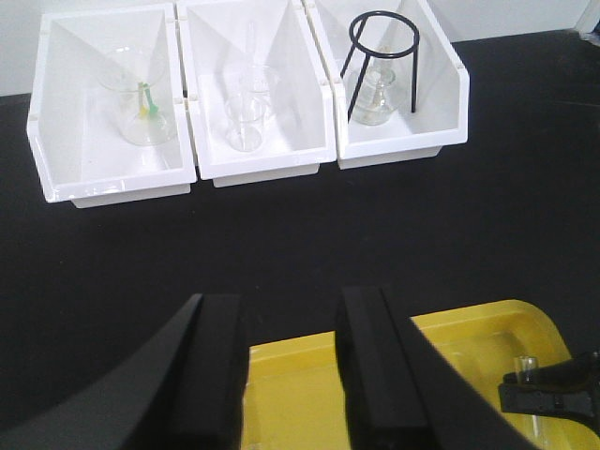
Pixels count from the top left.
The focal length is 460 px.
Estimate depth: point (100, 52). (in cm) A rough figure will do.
Roughly 60 centimetres.
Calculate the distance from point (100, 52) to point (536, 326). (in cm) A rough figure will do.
Roughly 60 centimetres in a straight line.
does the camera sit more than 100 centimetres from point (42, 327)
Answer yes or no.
No
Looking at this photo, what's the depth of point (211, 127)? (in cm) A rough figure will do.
60 centimetres, roughly.
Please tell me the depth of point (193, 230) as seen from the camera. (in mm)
About 535 millimetres.
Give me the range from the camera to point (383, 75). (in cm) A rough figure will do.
Roughly 59 centimetres from the viewpoint.
